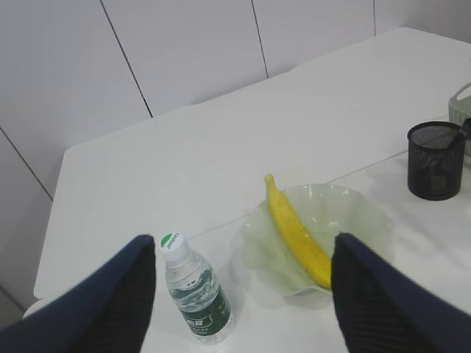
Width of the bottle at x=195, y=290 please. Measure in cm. 5.6
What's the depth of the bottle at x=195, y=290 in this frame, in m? 0.426
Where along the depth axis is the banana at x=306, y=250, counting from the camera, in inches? 20.8
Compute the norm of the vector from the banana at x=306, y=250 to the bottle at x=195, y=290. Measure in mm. 183
